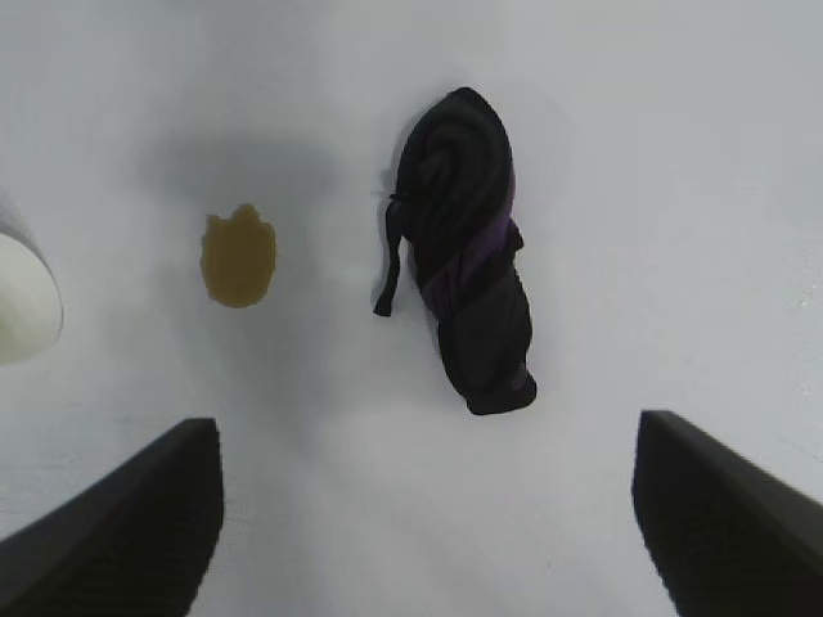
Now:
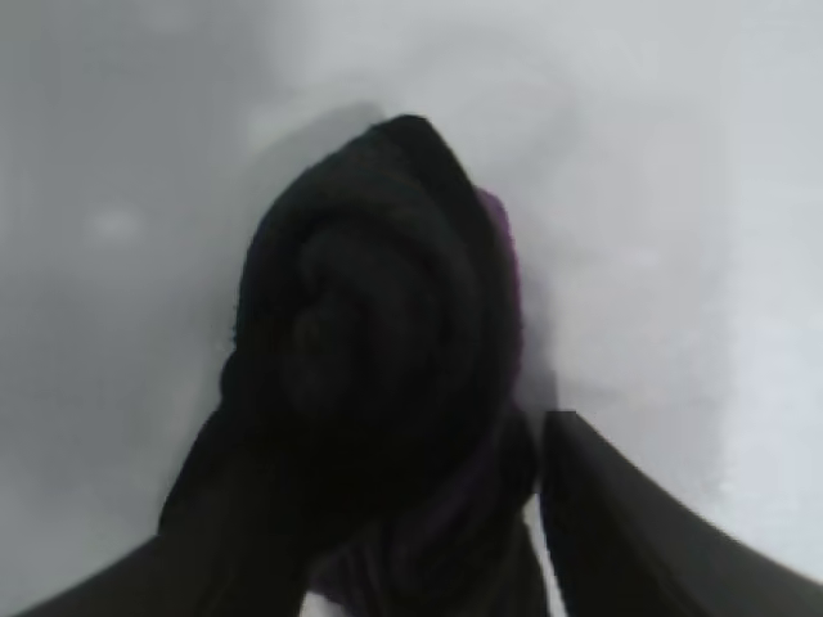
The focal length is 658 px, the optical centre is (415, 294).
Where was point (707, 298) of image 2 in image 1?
[609, 155]
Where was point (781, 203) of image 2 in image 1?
[637, 110]
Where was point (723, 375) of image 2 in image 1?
[619, 187]
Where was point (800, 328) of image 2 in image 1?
[651, 162]
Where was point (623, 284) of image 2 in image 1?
[571, 153]
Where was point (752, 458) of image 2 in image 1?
[636, 223]
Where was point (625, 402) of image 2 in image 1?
[576, 205]
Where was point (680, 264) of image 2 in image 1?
[595, 141]
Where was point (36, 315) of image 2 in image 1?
[317, 197]
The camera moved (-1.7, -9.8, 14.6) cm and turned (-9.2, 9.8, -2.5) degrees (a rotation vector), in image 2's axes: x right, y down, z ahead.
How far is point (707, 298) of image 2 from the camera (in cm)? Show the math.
Same point in image 1: (609, 155)
Lens distortion: small
With the camera's turn undone = (609, 155) rotated by (9.2, -9.8, 2.5) degrees = (506, 53)
Parallax in y = 53 - 298 = -245 px
Pixels from centre = 53 - 294 = -241 px
Depth = (focal length * move down - pixels from centre * move ahead) / parallax = (658 * (-9.8) - (-241) * 14.6) / (-245) = (-6448.4 - (-3518.6)) / (-245) = -2929.8 / (-245) = 12.0 cm
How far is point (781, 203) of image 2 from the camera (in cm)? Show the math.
Same point in image 1: (637, 110)
Lens distortion: small
With the camera's turn undone = (637, 110) rotated by (9.2, -9.8, 2.5) degrees = (536, 8)
Parallax in x = 536 - 781 = -245 px
Pixels from centre = 536 - 415 = 121 px
Depth = (focal length * move right - pixels from centre * move ahead) / parallax = (658 * (-1.7) - 121 * 14.6) / (-245) = (-1118.6 - 1766.6) / (-245) = -2885.2 / (-245) = 11.8 cm
